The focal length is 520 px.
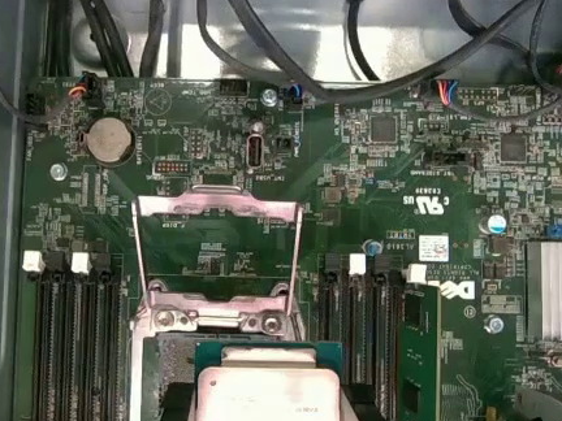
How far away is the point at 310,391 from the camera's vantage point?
155 mm

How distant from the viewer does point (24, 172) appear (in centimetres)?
22.5

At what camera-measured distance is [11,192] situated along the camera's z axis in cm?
21.7

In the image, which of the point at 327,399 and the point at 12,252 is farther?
the point at 12,252

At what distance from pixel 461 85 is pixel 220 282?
140 millimetres

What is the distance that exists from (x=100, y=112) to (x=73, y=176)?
3.2cm

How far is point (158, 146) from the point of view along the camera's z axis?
229 mm

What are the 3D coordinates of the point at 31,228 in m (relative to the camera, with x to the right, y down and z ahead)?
(-0.112, 0.008, 0.223)

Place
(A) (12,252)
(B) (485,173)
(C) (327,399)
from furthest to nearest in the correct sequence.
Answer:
1. (B) (485,173)
2. (A) (12,252)
3. (C) (327,399)

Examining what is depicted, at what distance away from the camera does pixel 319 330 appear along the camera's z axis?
8.93 inches

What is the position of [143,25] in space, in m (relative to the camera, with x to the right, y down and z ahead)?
(-0.068, -0.092, 0.250)

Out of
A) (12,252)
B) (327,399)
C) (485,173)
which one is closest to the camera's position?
(327,399)

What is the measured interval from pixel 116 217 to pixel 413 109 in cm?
14.2

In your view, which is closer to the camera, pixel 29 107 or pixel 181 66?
pixel 29 107

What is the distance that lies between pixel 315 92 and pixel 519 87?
0.098m

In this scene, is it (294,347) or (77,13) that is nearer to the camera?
(294,347)

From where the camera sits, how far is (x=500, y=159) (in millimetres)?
238

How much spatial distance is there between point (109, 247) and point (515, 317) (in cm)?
18.1

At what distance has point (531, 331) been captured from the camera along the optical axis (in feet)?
0.757

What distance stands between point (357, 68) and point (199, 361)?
0.160 m

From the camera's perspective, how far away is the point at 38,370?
0.217 metres

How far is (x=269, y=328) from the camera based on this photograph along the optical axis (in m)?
0.223

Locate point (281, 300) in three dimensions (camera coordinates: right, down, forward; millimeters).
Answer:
(0, 39, 224)
